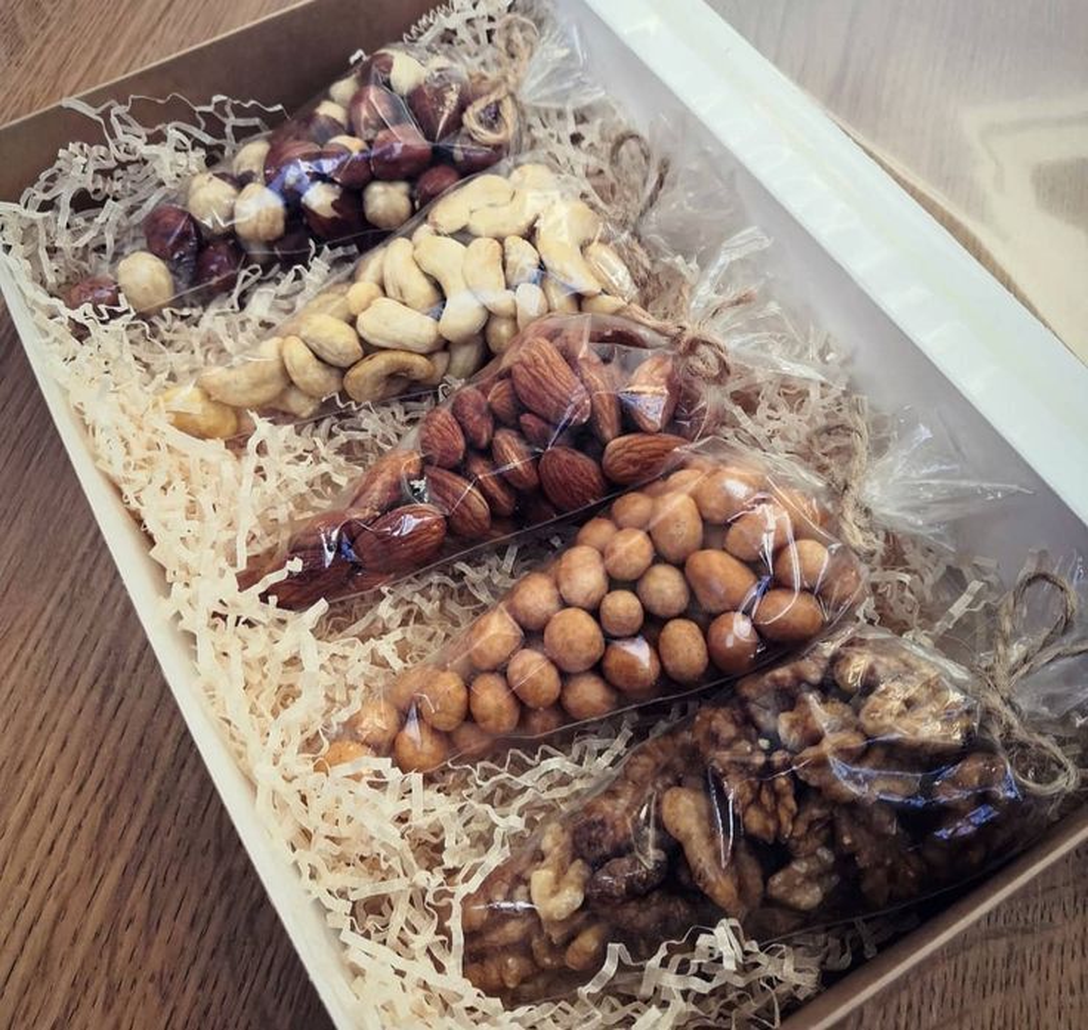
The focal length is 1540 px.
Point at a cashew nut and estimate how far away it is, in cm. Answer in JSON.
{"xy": [453, 287], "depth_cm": 39.4}
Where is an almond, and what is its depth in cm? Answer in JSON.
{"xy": [399, 538], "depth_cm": 37.2}
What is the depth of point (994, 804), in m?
0.321
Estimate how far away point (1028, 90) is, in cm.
45.5
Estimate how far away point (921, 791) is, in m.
0.322
